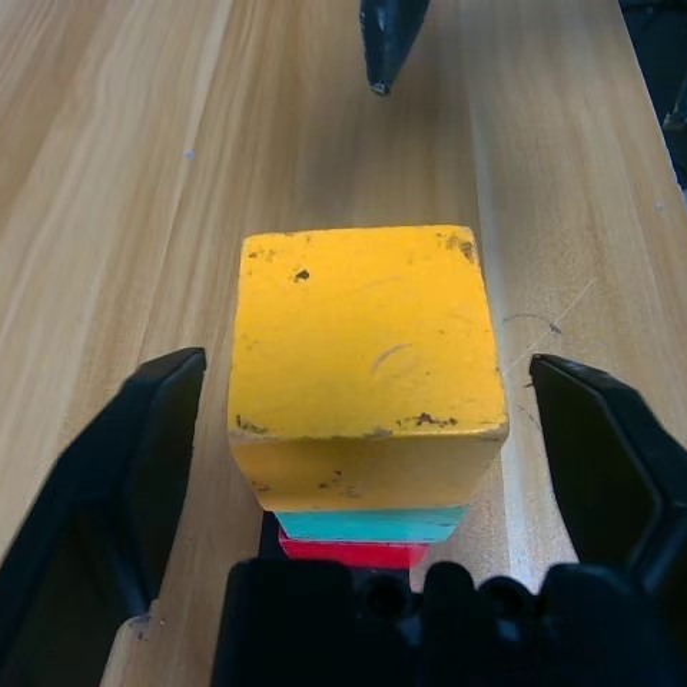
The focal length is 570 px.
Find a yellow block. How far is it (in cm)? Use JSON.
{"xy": [367, 344], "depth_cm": 8.7}
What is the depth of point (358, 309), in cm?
8.9
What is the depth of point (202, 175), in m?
0.28
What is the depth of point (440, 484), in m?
0.10
